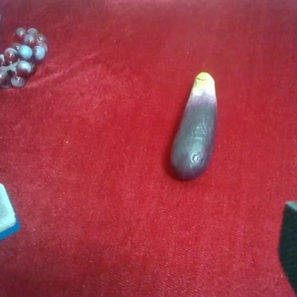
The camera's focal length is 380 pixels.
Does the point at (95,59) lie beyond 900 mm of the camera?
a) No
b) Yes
a)

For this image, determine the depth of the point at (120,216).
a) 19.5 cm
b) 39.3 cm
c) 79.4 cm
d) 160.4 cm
b)

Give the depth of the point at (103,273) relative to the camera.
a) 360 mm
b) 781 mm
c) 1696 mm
a)

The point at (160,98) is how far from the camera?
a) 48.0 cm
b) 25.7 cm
a)

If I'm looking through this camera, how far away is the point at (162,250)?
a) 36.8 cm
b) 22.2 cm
a)

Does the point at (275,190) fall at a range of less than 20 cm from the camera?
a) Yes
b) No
b)

